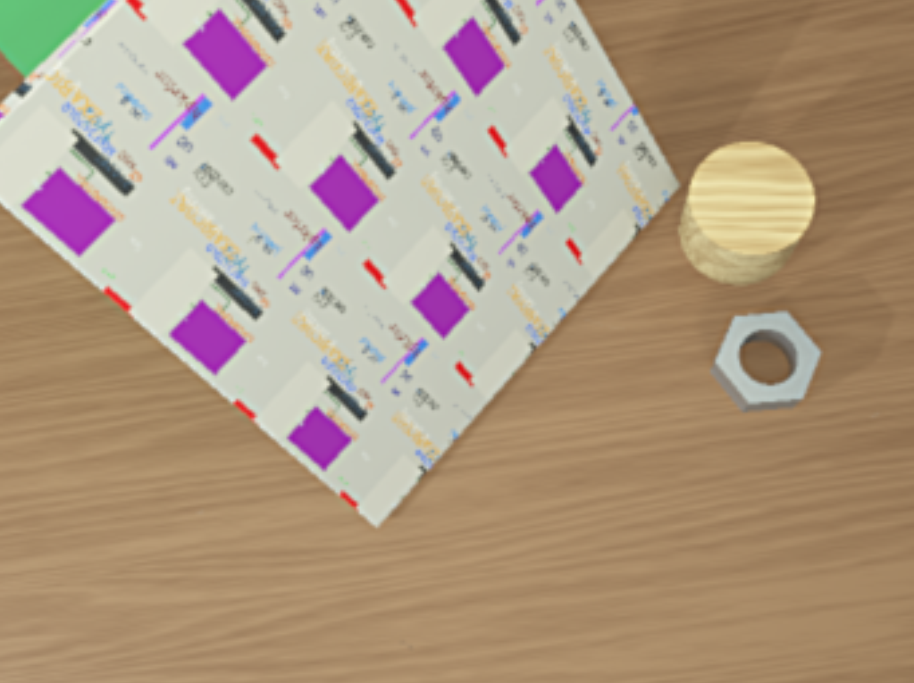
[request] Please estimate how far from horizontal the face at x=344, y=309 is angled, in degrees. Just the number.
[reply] 57
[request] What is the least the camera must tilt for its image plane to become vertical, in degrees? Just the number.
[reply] 75
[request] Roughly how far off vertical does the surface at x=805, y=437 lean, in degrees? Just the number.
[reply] 90
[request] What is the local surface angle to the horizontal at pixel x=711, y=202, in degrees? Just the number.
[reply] 0
